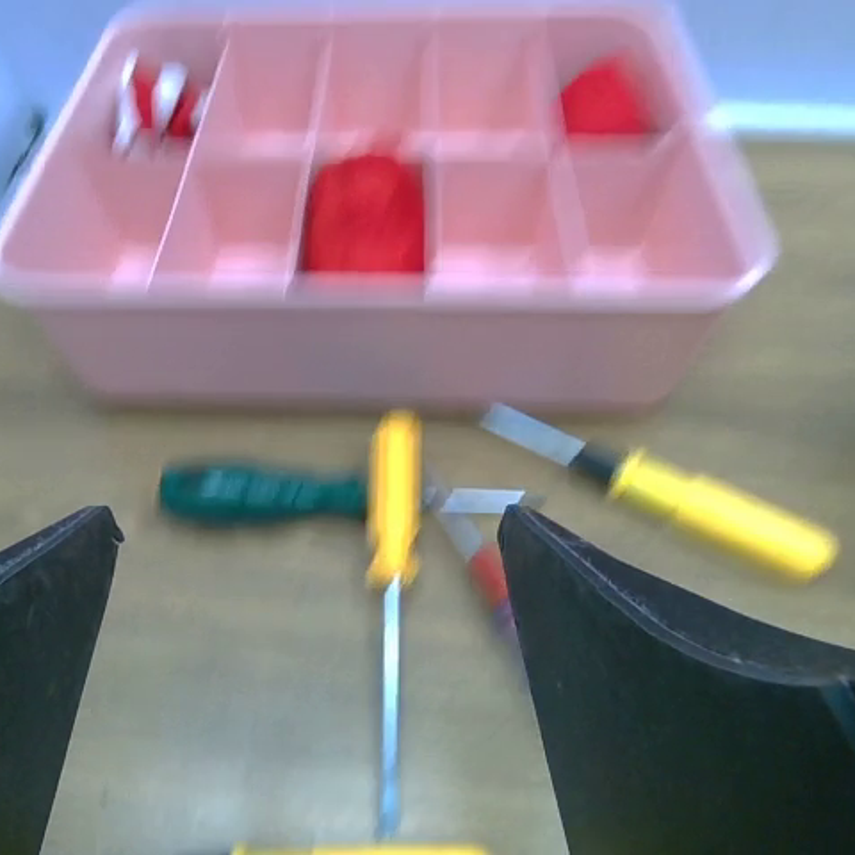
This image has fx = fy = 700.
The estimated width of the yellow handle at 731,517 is 0.02 m.
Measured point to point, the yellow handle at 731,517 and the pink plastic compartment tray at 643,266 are 0.15 m apart.
